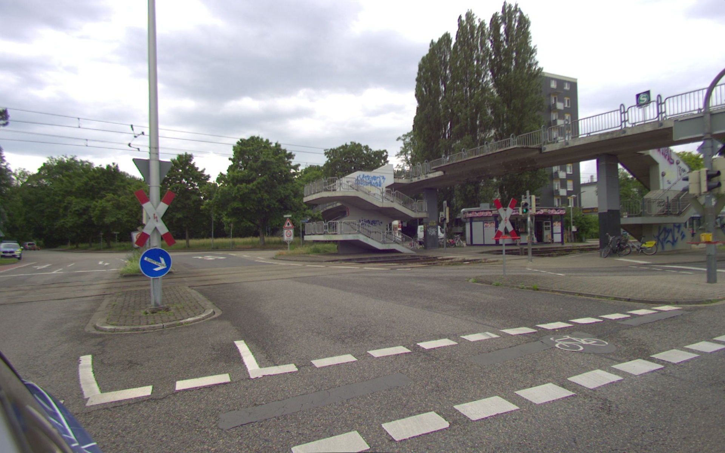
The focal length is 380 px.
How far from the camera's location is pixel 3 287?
14.2m

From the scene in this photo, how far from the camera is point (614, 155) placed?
19426 millimetres

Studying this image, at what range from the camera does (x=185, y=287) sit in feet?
38.2

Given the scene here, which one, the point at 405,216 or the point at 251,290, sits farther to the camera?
the point at 405,216

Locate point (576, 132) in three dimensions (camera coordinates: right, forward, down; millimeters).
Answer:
(11076, 18990, -4538)

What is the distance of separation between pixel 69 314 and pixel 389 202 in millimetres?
23743

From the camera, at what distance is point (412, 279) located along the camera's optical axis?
11.9 m

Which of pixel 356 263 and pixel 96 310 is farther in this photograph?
pixel 356 263

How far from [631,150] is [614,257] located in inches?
208

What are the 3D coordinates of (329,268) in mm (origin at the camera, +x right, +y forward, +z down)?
(-1330, 18117, 2046)

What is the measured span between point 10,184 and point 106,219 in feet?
126

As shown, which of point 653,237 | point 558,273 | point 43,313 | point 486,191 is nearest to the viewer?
point 43,313

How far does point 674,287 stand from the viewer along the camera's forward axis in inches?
340

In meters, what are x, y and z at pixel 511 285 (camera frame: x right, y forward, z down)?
(4.01, 9.74, 1.52)

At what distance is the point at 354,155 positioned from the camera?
55.0 meters

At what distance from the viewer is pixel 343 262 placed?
2240cm

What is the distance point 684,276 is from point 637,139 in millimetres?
9312

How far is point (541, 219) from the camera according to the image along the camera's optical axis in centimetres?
3822

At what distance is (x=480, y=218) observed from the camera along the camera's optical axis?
33940 mm

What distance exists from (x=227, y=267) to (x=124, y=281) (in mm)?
5636

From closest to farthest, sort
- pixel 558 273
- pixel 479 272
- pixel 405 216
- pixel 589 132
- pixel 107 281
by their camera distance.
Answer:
pixel 558 273
pixel 479 272
pixel 107 281
pixel 589 132
pixel 405 216

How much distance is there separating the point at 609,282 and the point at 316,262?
15479 millimetres
